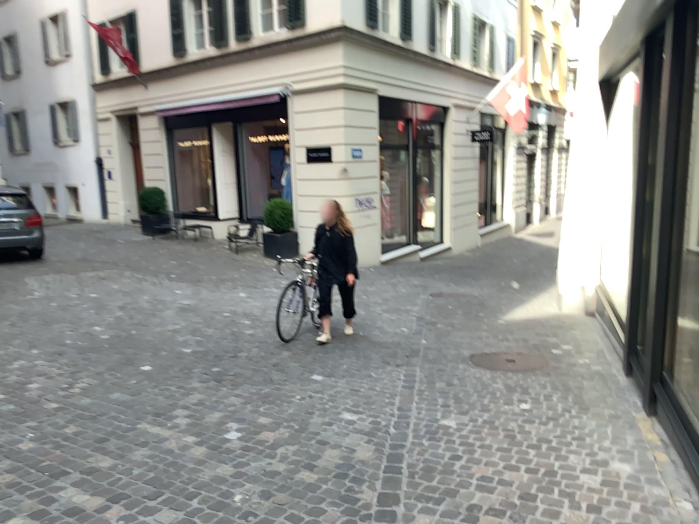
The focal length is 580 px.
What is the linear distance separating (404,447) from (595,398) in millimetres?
1617

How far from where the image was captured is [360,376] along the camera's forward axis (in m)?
5.00

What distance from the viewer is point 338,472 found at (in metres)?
3.19

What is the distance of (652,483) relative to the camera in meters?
2.94

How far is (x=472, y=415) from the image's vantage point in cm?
402

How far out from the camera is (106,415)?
3.95m

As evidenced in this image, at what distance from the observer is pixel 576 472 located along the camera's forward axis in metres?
3.08

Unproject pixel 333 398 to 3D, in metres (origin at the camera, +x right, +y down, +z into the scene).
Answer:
(-0.08, 1.05, 4.43)

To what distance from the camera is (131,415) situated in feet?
13.0

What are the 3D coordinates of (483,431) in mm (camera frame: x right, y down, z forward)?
(900, 1089, 3721)

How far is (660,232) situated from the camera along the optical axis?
12.2 feet

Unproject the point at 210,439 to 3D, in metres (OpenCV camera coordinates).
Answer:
(-0.83, 1.10, 3.60)

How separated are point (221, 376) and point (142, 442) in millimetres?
1388

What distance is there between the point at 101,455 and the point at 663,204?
12.3 ft

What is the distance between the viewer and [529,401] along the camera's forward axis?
4.22 meters
